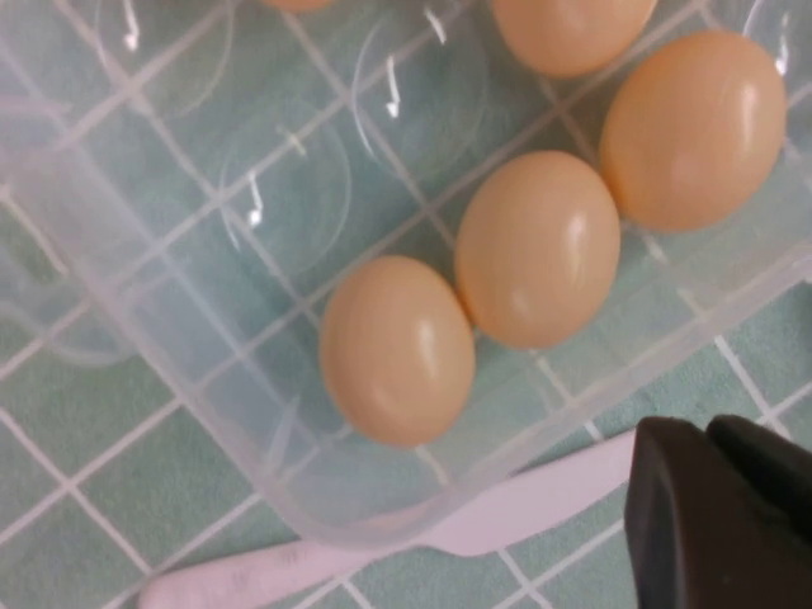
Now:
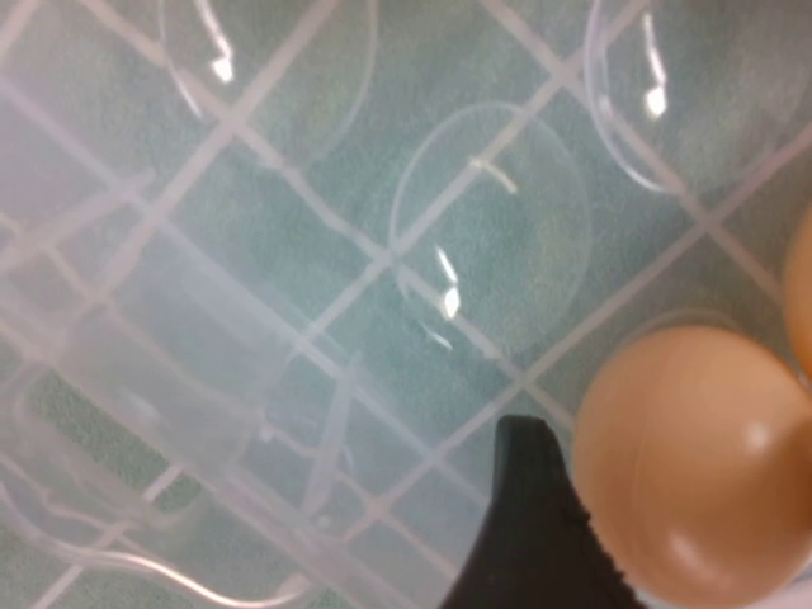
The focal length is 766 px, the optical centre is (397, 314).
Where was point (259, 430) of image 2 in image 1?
[106, 314]
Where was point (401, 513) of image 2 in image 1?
[201, 395]
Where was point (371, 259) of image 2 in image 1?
[208, 198]
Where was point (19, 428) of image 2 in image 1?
out of view
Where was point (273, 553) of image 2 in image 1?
[98, 417]
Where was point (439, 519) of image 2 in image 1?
[228, 403]
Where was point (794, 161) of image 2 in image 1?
[481, 177]
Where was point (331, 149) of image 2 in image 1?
[193, 117]
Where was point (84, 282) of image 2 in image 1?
[2, 181]
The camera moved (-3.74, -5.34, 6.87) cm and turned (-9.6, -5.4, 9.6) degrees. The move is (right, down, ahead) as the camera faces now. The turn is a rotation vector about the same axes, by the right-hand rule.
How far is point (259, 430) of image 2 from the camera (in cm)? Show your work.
In image 1: (106, 314)
Lens distortion: small
Without the rotation = (106, 314) rotated by (9.6, 5.4, -9.6) degrees = (177, 229)
Shift in y = 229 − 430 = -201 px
Pixels from centre = 229 − 314 = -85 px
Depth = (focal length × move down − pixels from centre × move ahead) ÷ shift = (766 × (-5.34) − (-85) × 6.87) ÷ (-201) = (-4090.44 − (-583.95)) ÷ (-201) = -3506.49 ÷ (-201) = 17.4 cm
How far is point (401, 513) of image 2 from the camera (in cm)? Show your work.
In image 1: (201, 395)
Lens distortion: small
Without the rotation = (201, 395) rotated by (9.6, 5.4, -9.6) degrees = (282, 291)
Shift in y = 291 − 513 = -222 px
Pixels from centre = 291 − 314 = -23 px
Depth = (focal length × move down − pixels from centre × move ahead) ÷ shift = (766 × (-5.34) − (-23) × 6.87) ÷ (-222) = (-4090.44 − (-158.01)) ÷ (-222) = -3932.43 ÷ (-222) = 17.7 cm
